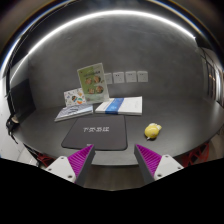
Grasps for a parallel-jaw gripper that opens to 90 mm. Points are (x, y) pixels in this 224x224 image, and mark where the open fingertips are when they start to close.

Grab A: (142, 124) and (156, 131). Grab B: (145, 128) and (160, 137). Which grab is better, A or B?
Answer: B

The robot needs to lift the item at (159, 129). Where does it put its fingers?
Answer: [[143, 129], [160, 136]]

